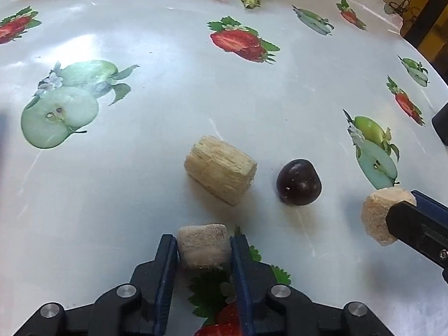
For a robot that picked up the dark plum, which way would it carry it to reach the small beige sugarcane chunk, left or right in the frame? left
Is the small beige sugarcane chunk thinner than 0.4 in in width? No
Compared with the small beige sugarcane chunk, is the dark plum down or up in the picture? up
